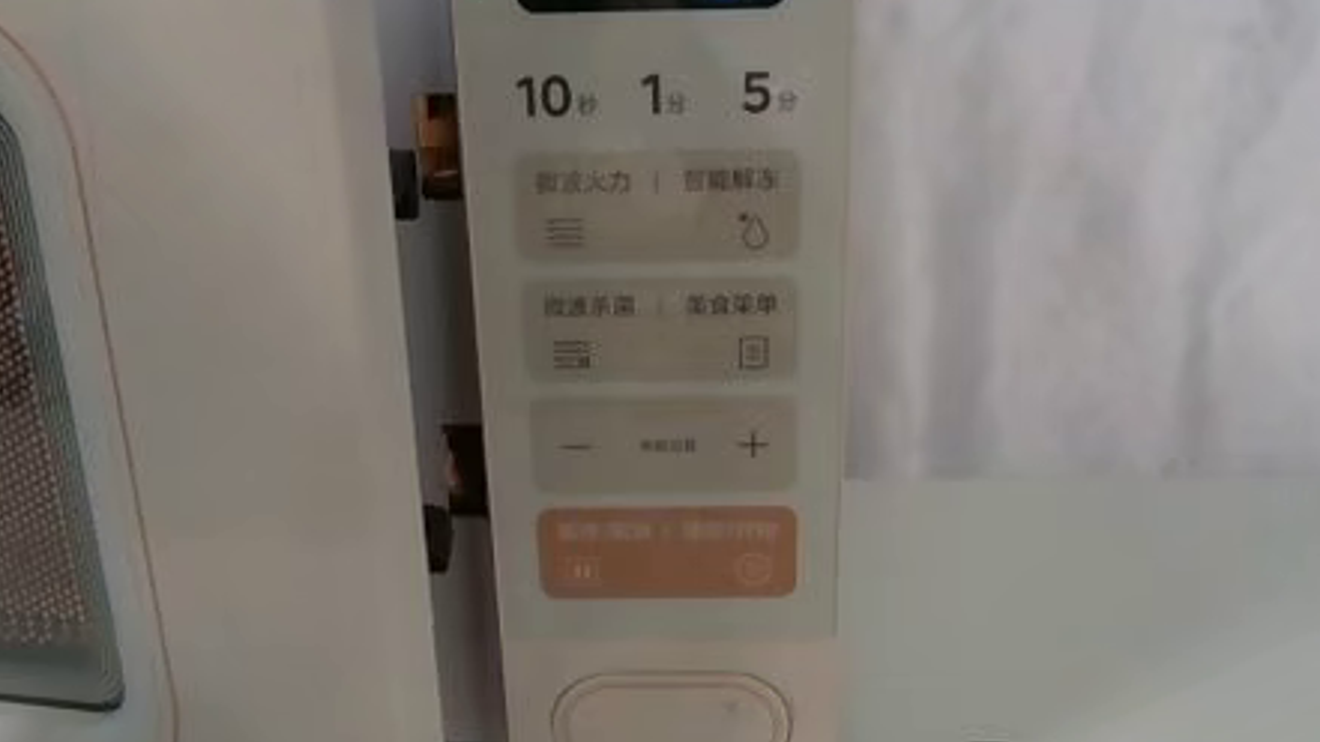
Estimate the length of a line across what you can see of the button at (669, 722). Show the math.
Physical size ≈ 5.6 cm
Endpoints: (555, 722), (788, 722)
Size in pixels = 788 - 555 = 233 px
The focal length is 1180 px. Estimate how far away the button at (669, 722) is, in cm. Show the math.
Distance from the camera = focal length · physical size / size in pixels = 1180 · 5.6 / 233 = 28.4 cm
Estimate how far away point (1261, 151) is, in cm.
56.9
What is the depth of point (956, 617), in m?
0.409
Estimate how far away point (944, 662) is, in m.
0.384
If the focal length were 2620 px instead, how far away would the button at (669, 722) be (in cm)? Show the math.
Distance from the camera = focal length · physical size / size in pixels = 2620 · 5.6 / 233 = 63.0 cm
